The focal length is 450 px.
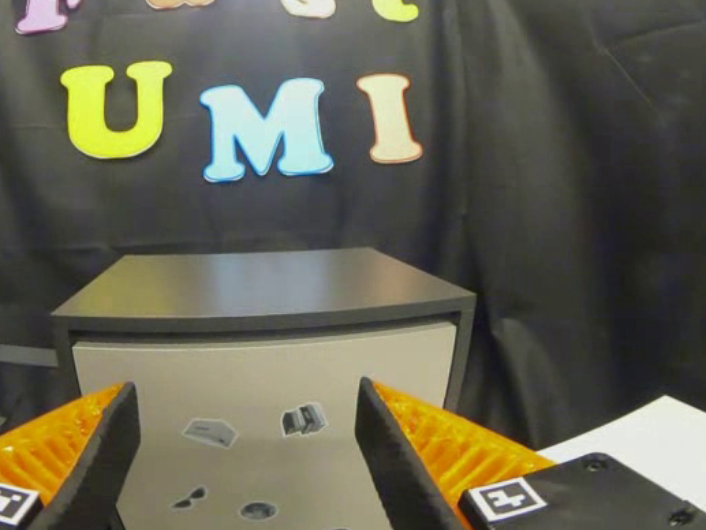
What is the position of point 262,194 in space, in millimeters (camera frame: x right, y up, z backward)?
(-257, 232, -1254)

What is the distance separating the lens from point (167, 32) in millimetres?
1082

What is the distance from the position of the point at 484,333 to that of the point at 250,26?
49.90 inches

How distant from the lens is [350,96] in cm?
126.1

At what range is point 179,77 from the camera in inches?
44.33

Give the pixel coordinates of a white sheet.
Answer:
(680,443)

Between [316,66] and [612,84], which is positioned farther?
[316,66]

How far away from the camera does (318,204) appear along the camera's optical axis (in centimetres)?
129.4

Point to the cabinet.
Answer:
[264,389]

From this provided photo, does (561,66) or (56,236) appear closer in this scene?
(561,66)

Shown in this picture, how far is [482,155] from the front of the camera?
1.255 metres

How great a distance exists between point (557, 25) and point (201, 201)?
3.737 feet

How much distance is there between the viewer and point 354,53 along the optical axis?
1.249 m

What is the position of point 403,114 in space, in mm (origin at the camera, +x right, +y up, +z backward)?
(171, 523, -1305)

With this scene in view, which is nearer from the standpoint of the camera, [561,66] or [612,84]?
[612,84]

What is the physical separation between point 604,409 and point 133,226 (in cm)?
137.8

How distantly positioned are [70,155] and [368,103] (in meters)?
0.911

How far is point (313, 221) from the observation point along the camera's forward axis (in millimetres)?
1299

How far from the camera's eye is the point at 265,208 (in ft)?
4.141
